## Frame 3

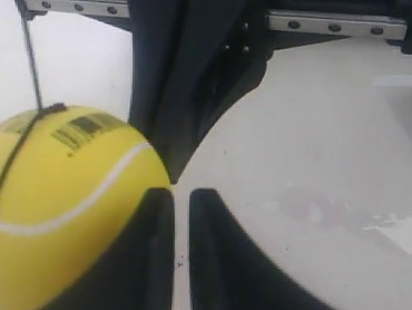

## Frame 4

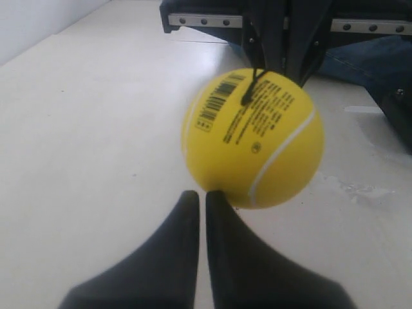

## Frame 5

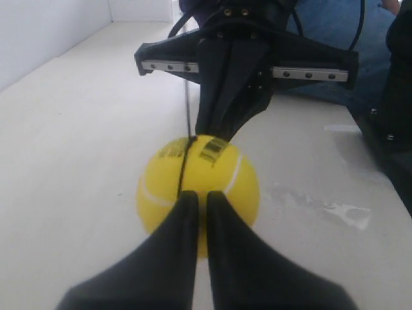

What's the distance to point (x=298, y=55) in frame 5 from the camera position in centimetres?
20 cm
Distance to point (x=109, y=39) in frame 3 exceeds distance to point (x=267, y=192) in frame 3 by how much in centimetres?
20 cm
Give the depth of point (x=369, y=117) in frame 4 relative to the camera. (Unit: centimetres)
46 cm
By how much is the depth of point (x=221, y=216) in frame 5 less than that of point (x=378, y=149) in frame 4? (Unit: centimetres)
31 cm
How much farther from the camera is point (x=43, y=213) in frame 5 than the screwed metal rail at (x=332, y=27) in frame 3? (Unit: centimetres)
19 cm
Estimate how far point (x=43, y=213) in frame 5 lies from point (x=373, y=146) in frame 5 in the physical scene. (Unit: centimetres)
43 cm
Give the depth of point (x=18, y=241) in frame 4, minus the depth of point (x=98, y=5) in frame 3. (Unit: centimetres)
10 cm
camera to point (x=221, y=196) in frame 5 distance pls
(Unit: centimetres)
10 cm
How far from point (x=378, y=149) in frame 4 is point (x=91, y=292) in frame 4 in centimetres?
42 cm
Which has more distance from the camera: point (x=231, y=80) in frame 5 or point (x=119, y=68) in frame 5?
point (x=119, y=68) in frame 5
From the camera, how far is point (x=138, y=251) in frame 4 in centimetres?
7 cm
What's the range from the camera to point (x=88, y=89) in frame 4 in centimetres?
56 cm
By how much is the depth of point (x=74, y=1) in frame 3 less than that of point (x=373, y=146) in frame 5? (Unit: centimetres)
24 cm
